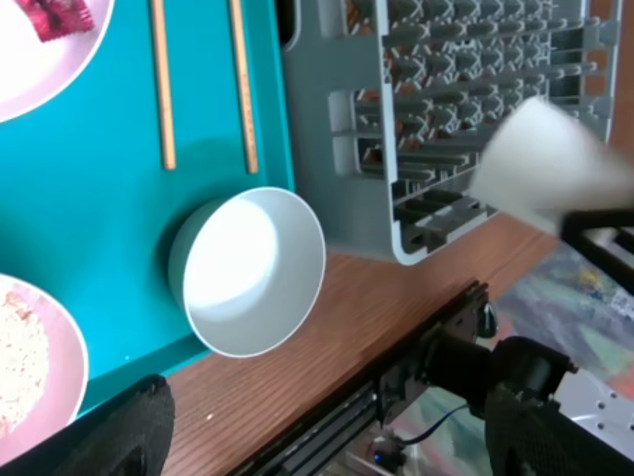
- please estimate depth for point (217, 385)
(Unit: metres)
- I'd estimate 0.370 metres.
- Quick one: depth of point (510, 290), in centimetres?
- That's 104.9 centimetres.
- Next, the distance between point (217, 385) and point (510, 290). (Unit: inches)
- About 34.0 inches, straight-line.
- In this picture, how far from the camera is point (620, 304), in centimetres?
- Point (620, 304) sits about 87.9 centimetres away.
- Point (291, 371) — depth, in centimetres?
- Maybe 42.2 centimetres.
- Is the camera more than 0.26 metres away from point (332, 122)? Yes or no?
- Yes
